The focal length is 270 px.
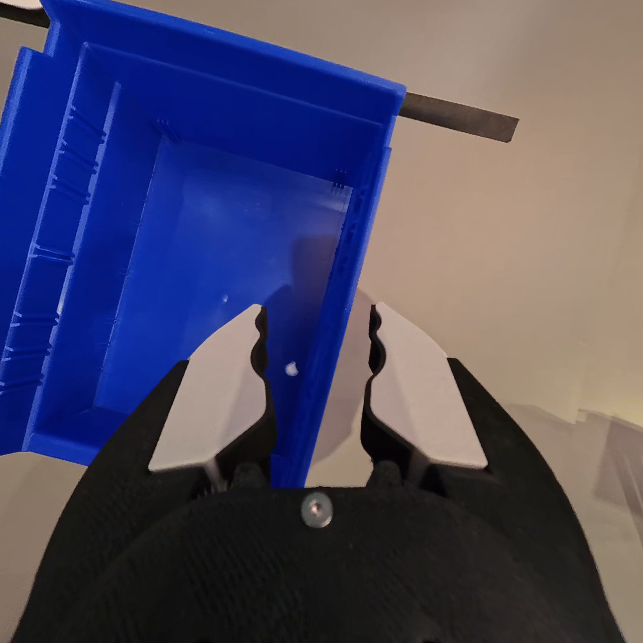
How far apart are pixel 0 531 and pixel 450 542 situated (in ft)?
1.368

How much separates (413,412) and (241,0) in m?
0.382

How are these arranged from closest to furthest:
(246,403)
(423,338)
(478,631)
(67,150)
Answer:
(478,631) < (246,403) < (423,338) < (67,150)

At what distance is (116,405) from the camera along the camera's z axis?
0.252 meters

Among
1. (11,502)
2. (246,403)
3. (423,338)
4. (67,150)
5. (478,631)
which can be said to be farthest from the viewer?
(11,502)

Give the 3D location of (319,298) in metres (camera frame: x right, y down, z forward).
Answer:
(-0.002, -0.021, 0.253)

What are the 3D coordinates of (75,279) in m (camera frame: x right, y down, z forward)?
(-0.187, -0.032, 0.205)

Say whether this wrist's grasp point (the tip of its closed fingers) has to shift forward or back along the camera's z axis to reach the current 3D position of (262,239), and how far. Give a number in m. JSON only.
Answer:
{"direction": "forward", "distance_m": 0.106}

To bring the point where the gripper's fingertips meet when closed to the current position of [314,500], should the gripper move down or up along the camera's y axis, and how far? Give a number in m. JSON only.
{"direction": "down", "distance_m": 0.041}

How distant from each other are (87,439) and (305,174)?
28.7 cm

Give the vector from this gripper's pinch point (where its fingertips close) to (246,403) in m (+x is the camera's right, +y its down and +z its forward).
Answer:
(-0.020, 0.029, -0.069)

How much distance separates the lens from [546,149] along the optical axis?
0.256m

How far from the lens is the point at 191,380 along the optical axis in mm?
84

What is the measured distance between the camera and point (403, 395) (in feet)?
0.259

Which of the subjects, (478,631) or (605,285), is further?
(605,285)

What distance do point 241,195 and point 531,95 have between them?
11.42 inches

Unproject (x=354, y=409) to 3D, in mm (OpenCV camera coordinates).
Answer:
(31, 84, 257)

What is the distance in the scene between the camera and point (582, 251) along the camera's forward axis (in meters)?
0.257

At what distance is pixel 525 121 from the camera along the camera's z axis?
0.839 feet

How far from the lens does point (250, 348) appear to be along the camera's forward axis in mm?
98

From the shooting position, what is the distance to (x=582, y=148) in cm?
25.6

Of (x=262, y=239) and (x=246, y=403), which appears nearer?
(x=246, y=403)

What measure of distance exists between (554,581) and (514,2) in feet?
1.402

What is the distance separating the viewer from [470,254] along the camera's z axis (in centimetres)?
25.7

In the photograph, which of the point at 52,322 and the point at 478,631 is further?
the point at 52,322

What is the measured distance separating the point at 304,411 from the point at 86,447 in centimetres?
17.3

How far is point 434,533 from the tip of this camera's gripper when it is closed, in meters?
0.110
